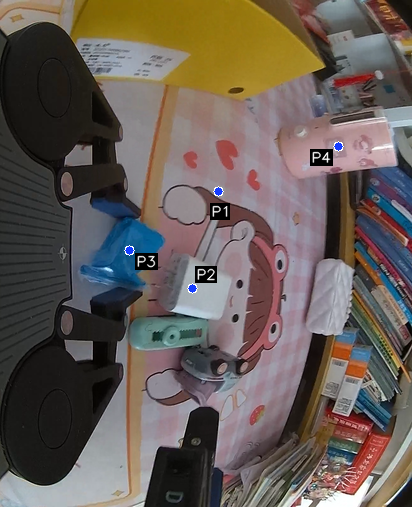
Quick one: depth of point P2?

About 0.172 m

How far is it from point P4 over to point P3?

About 0.270 m

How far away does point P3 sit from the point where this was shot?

About 0.137 m

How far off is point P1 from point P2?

About 0.100 m

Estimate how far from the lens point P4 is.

About 0.229 m

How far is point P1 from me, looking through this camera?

About 0.220 m

